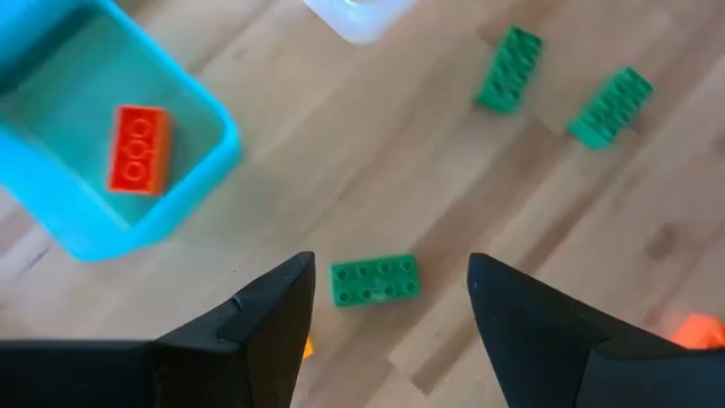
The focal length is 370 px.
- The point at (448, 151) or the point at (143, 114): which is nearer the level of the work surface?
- the point at (448, 151)
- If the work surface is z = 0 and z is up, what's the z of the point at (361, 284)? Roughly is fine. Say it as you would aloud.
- twenty-two millimetres
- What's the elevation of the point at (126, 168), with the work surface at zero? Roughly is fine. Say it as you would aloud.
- twenty-four millimetres
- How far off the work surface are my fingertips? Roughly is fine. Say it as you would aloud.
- one hundred eighty-one millimetres
